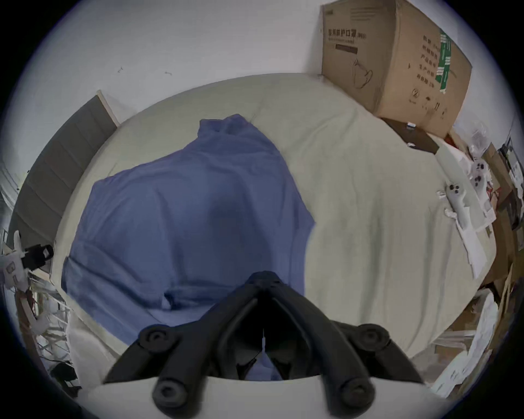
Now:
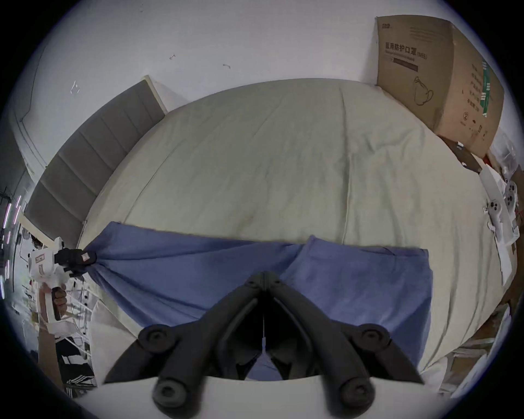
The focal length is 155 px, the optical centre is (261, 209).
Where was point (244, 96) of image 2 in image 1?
[179, 103]
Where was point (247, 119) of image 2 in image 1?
[169, 131]
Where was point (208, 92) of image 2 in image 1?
[155, 100]
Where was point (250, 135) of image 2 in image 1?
[165, 150]
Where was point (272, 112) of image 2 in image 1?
[192, 120]
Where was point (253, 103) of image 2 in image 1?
[182, 112]
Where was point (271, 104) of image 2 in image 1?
[195, 111]
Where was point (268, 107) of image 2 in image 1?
[191, 115]
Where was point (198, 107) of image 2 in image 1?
[141, 119]
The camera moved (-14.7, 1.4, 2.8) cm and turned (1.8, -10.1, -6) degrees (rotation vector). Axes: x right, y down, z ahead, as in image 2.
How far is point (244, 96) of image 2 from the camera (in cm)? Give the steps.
In image 1: (179, 103)
Lens distortion: too large to triangulate
Depth ≈ 58.9 cm
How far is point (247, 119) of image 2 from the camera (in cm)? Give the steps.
In image 1: (169, 131)
Lens distortion: too large to triangulate
Depth ≈ 41.7 cm
